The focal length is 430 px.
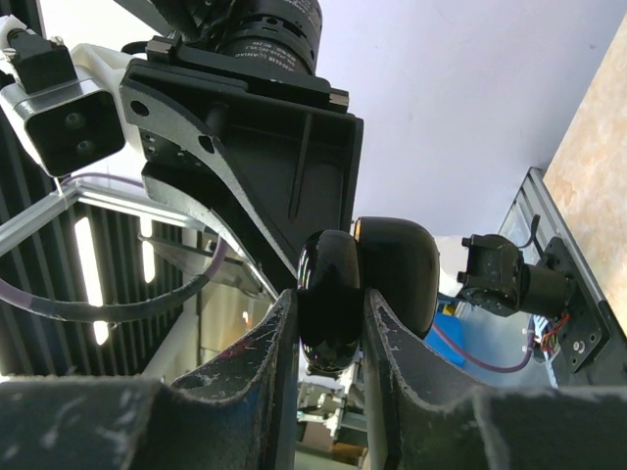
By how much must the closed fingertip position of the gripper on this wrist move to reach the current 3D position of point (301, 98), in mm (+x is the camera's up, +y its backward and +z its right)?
(84, -47, -13)

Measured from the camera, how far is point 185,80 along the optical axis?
0.600 feet

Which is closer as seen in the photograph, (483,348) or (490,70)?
(490,70)

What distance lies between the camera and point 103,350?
11.630 ft

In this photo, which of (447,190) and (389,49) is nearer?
(389,49)

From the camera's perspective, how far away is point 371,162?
806 mm

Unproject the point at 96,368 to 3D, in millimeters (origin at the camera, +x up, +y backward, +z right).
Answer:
(-1079, -3526, -1741)

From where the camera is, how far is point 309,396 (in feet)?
11.122

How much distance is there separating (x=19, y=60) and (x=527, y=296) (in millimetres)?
529

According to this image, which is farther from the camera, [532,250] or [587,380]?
[532,250]

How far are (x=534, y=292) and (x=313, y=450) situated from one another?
11.381ft

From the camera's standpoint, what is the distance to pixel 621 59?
527 mm

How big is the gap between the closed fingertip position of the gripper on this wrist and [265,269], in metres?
0.056

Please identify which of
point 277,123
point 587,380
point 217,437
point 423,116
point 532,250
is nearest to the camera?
point 217,437

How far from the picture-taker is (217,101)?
0.185 metres

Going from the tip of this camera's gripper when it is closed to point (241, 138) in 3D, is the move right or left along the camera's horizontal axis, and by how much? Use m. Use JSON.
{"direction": "left", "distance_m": 0.039}

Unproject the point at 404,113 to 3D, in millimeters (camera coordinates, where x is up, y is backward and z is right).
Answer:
(216, -742, 162)

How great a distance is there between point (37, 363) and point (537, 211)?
3.197 meters

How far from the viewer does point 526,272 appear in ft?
1.687

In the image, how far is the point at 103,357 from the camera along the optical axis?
3.570 metres

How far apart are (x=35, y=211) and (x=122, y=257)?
2.826 meters

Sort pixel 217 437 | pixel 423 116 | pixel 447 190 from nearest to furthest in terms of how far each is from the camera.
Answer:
pixel 217 437 < pixel 423 116 < pixel 447 190

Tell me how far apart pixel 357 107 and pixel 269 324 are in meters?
0.698

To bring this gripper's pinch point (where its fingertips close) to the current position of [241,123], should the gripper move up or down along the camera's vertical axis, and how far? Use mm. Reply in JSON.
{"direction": "up", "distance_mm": 71}

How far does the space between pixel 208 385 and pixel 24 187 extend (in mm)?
2813

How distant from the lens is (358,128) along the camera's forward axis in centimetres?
18.6

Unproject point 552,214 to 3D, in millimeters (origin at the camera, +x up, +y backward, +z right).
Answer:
(31, -624, 368)
